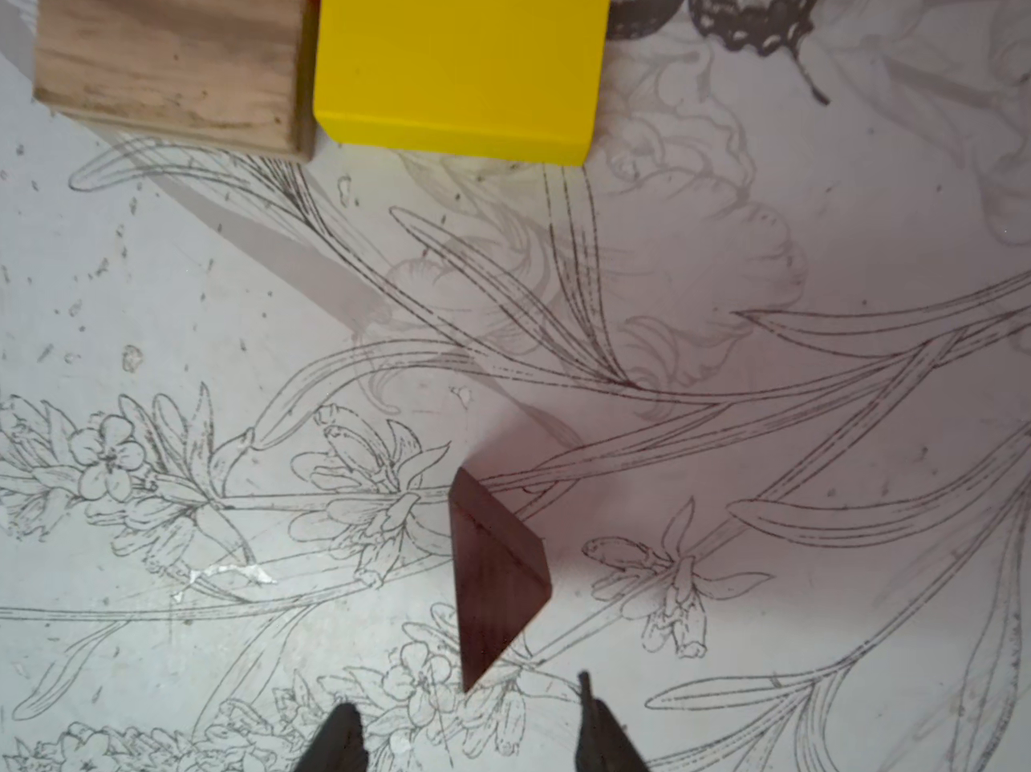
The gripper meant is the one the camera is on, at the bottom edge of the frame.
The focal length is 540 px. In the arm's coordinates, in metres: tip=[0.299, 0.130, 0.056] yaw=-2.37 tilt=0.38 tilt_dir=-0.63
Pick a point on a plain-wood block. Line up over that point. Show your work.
Plain-wood block: pixel (178, 54)
Going straight down, the gripper lands at: (476, 677)
Gap right in the picture ≈ -0.067 m
Gap up in the picture ≈ 0.124 m
Picture right, in the arm's axes = (cos(yaw), sin(yaw)) = (cos(-2.37), sin(-2.37)) = (-0.717, -0.697)
Picture up, in the arm's axes = (-sin(yaw), cos(yaw)) = (0.697, -0.717)
Move = gap right × picture right + gap up × picture up = -0.067 × (-0.717, -0.697) + 0.124 × (0.697, -0.717) = (0.134, -0.042) m
Goal = tip + move = (0.299, 0.130) + (0.134, -0.042) = (0.433, 0.088) m
Length of the move = √(0.134² + (-0.042)²) = 0.140 m
Already lined up (within 0.02 m)? 0.140 ≥ 0.02, so no
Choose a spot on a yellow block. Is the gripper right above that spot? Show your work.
Yellow block: pixel (461, 58)
Going straight down, the gripper lands at: (476, 677)
Gap right in the picture ≈ -0.005 m
Gap up in the picture ≈ 0.121 m
Picture right, in the arm's axes = (cos(yaw), sin(yaw)) = (cos(-2.37), sin(-2.37)) = (-0.717, -0.697)
Picture up, in the arm's axes = (-sin(yaw), cos(yaw)) = (0.697, -0.717)
Move = gap right × picture right + gap up × picture up = -0.005 × (-0.717, -0.697) + 0.121 × (0.697, -0.717) = (0.088, -0.083) m
Goal = tip + move = (0.299, 0.130) + (0.088, -0.083) = (0.387, 0.047) m
Length of the move = √(0.088² + (-0.083)²) = 0.121 m
Lined up (within 0.02 m)? 0.121 ≥ 0.02, so no
